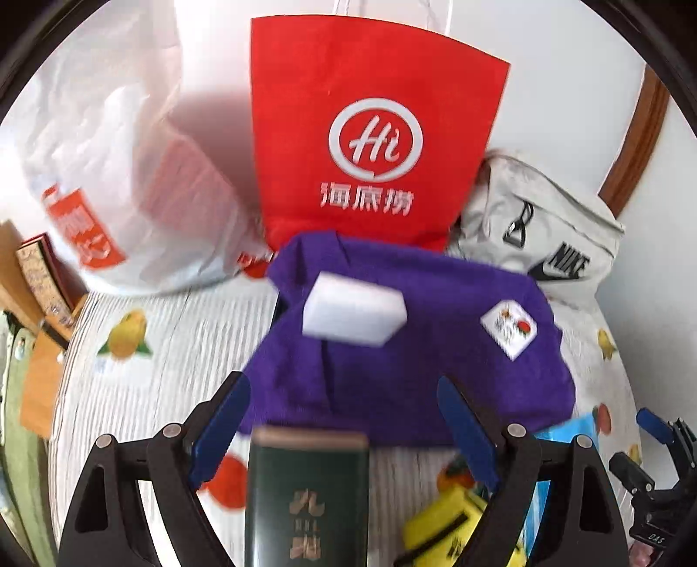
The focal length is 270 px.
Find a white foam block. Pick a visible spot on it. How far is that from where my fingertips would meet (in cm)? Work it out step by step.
Where the fingertips would meet: at (343, 373), depth ≈ 13.1 cm
White foam block: at (347, 309), depth ≈ 21.6 cm
Ahead = object depth − fingertip depth = 21.6 − 13.1 = 8.5 cm
Right of the fingertips ≈ 0.3 cm
Down from the fingertips ≈ -2.9 cm
Total distance = √(ahead² + right² + down²) = √(8.5² + 0.3² + (-2.9)²) = 9.0 cm
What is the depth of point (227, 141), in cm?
28.5
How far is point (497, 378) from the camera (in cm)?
25.6
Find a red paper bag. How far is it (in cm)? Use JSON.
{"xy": [373, 117], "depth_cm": 18.8}
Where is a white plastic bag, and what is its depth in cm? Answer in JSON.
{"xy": [148, 217], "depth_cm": 16.1}
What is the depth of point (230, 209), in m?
0.257
